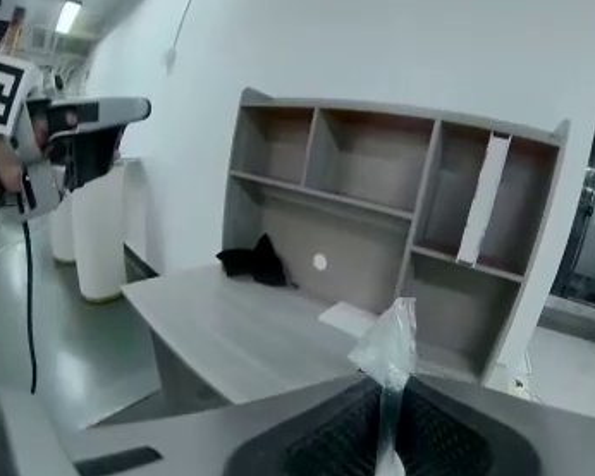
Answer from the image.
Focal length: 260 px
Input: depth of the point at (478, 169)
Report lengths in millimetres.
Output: Approximately 501 millimetres.
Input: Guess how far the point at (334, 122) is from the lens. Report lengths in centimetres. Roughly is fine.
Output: The point at (334, 122) sits about 69 centimetres away.
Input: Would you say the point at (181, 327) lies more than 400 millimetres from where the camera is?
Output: Yes.
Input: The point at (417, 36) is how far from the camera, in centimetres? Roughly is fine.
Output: The depth is 56 centimetres.
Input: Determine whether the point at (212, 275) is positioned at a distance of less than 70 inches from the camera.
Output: Yes.
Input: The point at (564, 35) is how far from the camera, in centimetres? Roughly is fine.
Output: Estimated at 31 centimetres.
